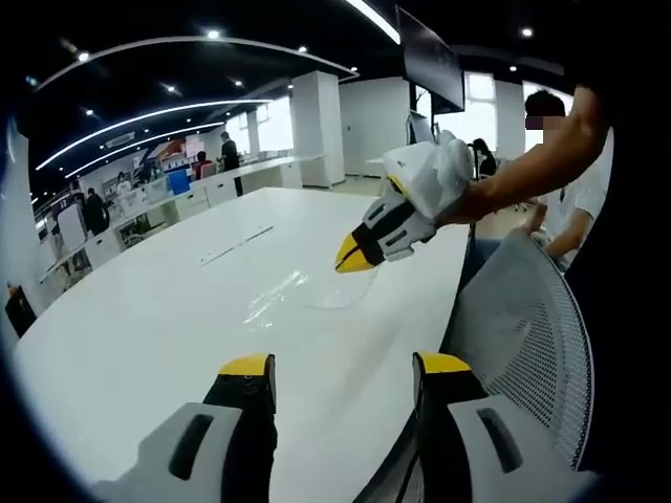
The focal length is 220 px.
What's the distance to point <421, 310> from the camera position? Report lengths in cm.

approx. 35.0 cm

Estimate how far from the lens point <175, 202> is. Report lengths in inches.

approx. 67.6 in

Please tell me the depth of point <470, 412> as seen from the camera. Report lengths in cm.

approx. 4.8 cm

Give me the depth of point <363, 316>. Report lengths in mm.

approx. 352 mm

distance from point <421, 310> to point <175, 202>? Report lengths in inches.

approx. 91.1 in

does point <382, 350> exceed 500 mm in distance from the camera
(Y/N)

N

